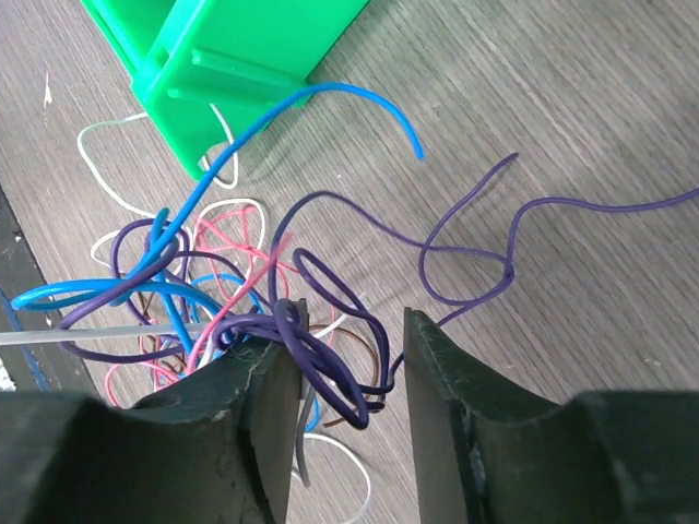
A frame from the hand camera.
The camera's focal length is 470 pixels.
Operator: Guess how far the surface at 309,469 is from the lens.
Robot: 24.1 cm
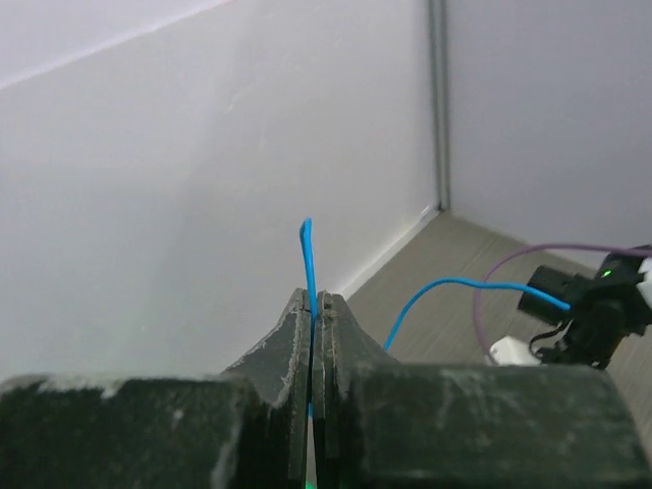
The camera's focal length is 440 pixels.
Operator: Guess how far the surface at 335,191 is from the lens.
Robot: 81.7 cm
